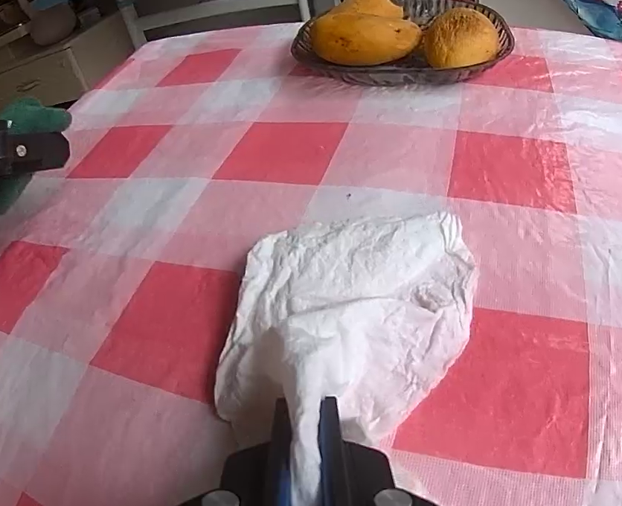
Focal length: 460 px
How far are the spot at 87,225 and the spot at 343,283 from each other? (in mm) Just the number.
144
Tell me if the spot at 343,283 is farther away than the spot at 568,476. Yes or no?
yes
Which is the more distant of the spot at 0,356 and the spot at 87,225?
spot at 87,225
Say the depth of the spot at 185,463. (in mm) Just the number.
120
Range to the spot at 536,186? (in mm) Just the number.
178
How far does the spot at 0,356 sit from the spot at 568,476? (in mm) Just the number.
215
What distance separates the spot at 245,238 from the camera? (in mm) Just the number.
185
